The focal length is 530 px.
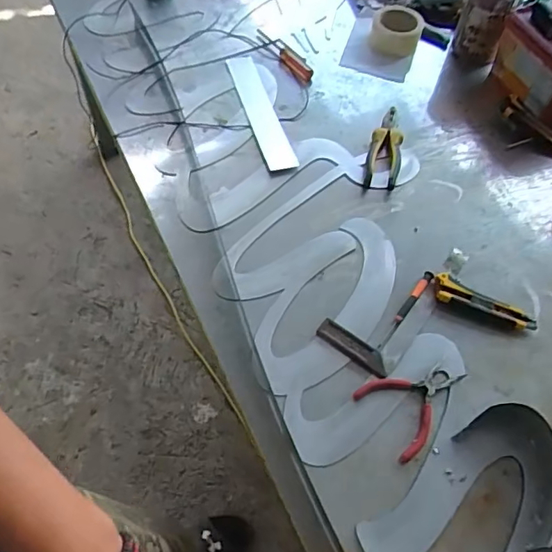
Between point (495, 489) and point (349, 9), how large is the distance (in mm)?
1053

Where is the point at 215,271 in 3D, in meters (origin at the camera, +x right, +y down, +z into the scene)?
(-0.091, -0.007, 0.797)

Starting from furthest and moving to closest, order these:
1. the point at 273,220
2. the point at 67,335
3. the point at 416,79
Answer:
the point at 67,335 → the point at 416,79 → the point at 273,220

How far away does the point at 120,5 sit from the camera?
110.3 cm

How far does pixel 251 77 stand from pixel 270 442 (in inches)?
27.98

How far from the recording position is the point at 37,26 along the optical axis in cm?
213.8

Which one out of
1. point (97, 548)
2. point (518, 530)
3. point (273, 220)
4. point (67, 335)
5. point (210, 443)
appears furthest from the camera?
point (67, 335)

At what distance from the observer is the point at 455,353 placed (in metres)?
0.734

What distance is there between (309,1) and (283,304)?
783mm

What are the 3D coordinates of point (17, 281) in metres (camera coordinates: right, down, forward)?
(-0.792, 0.018, 1.628)

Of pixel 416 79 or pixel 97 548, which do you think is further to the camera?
pixel 416 79

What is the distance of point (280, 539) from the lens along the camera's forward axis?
126.2cm

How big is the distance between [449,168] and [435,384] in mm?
421

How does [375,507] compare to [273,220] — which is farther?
[273,220]

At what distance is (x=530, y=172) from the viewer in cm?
95.8

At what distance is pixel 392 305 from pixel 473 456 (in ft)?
0.745

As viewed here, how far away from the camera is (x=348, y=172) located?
0.921 meters

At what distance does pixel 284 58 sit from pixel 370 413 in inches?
29.32

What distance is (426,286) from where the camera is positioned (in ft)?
2.602

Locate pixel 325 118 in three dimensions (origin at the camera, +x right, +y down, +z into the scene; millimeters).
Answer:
(92, -296, 998)

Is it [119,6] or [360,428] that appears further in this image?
[119,6]

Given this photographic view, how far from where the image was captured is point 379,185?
90.5cm

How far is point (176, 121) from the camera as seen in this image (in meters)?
0.958
